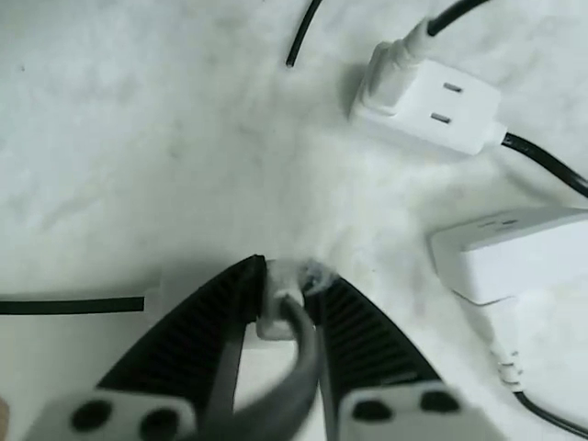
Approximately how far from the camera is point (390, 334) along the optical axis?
10.0 centimetres

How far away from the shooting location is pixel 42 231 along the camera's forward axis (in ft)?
0.516

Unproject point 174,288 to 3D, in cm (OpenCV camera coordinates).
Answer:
(-4.8, 2.5, 15.6)

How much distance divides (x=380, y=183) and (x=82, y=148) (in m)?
0.116

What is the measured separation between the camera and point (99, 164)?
160 millimetres

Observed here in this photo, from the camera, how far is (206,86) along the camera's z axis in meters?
0.163

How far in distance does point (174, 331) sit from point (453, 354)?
0.342 ft

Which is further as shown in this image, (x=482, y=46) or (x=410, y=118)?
(x=482, y=46)

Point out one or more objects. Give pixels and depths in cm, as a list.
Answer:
- white plug (273, 323): 12.2 cm

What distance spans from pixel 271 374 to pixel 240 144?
87 mm

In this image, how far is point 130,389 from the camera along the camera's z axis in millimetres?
82

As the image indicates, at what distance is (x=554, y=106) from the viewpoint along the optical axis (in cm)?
16.1

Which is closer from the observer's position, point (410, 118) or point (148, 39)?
point (410, 118)

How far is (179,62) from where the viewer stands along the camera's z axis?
0.536 ft

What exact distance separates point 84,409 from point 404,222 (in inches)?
4.67

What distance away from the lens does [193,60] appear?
6.44 inches

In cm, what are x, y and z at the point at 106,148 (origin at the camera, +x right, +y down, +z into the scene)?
(-7.5, -2.8, 16.0)
